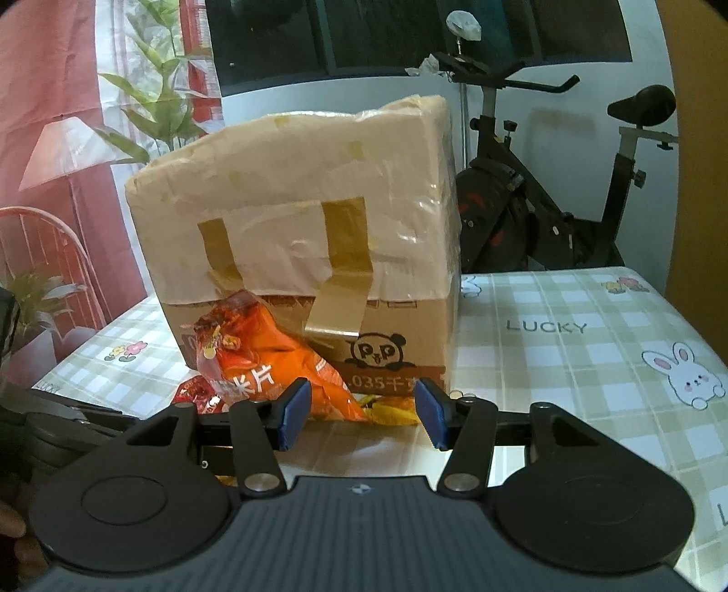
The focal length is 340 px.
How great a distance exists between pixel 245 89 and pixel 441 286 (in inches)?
48.31

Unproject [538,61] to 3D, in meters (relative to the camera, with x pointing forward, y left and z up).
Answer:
(1.044, -0.760, 1.044)

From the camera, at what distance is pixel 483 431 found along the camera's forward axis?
0.246ft

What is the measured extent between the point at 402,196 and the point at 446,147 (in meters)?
0.046

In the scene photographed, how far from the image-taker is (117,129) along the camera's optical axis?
1.657 ft

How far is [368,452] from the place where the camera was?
0.221 m

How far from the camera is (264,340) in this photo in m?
0.206

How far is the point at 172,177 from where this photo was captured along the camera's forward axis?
0.226 metres

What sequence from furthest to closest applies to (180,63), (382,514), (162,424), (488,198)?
(488,198) > (180,63) > (162,424) > (382,514)

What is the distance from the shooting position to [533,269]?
1243 mm

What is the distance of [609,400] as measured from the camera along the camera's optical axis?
20.6cm

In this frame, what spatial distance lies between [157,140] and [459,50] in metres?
1.474

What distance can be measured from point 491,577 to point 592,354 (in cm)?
29.5

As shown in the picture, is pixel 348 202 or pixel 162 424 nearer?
pixel 162 424

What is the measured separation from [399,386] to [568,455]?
0.201m

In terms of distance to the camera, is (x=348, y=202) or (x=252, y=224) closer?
(x=348, y=202)

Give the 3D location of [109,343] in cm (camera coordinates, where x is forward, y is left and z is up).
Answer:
(43.9, 41.1, -6.6)

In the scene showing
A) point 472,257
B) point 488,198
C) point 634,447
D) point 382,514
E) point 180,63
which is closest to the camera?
point 382,514

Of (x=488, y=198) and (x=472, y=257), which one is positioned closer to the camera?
(x=488, y=198)

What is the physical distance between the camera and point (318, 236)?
0.216m

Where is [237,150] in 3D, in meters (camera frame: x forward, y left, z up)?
(0.199, 0.083, 0.102)

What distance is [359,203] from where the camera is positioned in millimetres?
198

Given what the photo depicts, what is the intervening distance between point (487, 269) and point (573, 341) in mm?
1158
